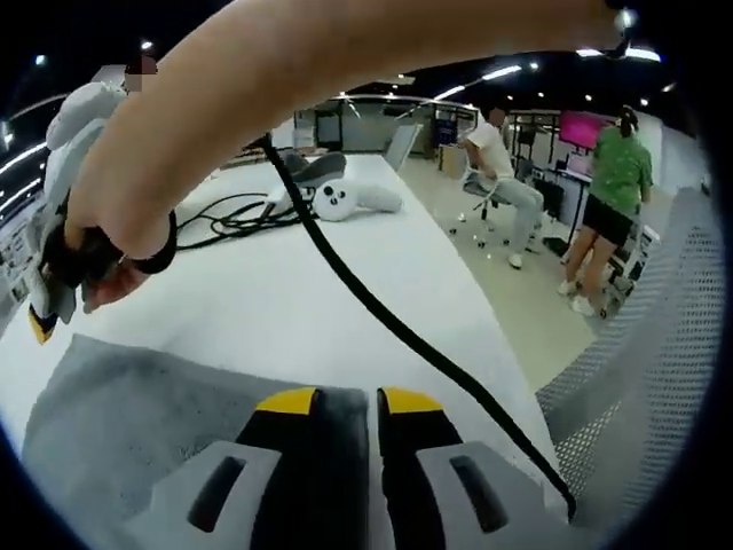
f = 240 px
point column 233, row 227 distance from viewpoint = 32.9 centimetres.
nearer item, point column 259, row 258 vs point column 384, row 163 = Point column 259, row 258.
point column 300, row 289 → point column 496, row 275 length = 195.4 centimetres.
